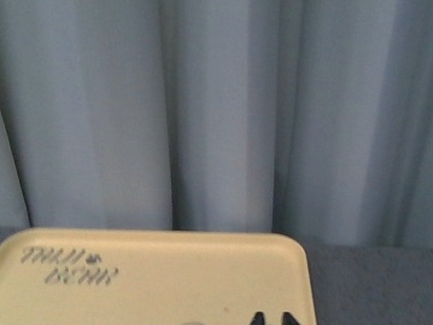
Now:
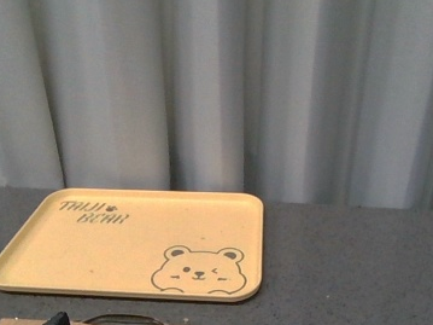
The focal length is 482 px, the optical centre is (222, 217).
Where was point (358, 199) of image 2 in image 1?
[424, 237]
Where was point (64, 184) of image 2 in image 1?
[29, 220]
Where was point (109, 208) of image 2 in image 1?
[90, 258]
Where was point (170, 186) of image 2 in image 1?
[173, 223]
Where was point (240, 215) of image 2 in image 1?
[275, 269]
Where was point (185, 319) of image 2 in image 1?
out of view
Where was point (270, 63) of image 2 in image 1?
[316, 55]
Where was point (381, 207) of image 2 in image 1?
out of view
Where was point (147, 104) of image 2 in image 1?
[142, 114]
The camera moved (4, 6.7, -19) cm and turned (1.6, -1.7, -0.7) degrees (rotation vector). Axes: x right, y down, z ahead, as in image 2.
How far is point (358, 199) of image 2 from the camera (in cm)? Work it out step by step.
Match in image 1: (424, 237)
Lens distortion: small
With the camera's turn undone = (424, 237) rotated by (-1.6, 1.7, 0.7) degrees = (441, 253)
Disparity in x = 441 - 358 = 83 px
Pixels from centre = 441 - 222 = 219 px
Depth = (focal length × move right - pixels from centre × move ahead) / disparity = (482 × 4 - 219 × (-19)) / 83 = (1928 - (-4161)) / 83 = 6089 / 83 = 73.4 cm
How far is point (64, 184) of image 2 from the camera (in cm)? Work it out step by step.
Match in image 1: (29, 220)
Lens distortion: small
With the camera's turn undone = (29, 220) rotated by (-1.6, 1.7, 0.7) degrees = (45, 231)
Disparity in y = 231 - 184 = 47 px
Pixels from centre = 231 - 217 = 14 px
Depth = (focal length × move down - pixels from centre × move ahead) / disparity = (482 × 6.7 - 14 × (-19)) / 47 = (3229.4 - (-266)) / 47 = 3495.4 / 47 = 74.4 cm
